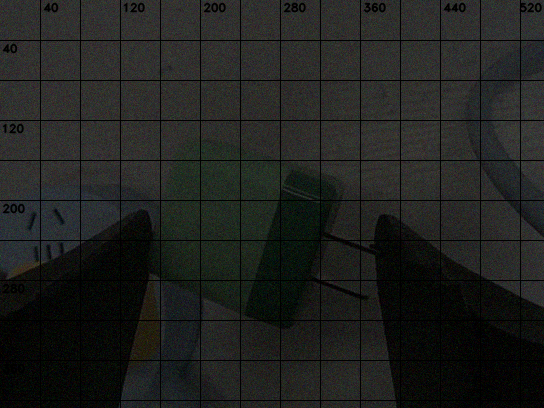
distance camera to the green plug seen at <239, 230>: 130 mm
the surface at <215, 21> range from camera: 215 mm
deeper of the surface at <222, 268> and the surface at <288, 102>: the surface at <288, 102>
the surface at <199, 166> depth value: 132 mm
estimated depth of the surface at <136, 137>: 228 mm
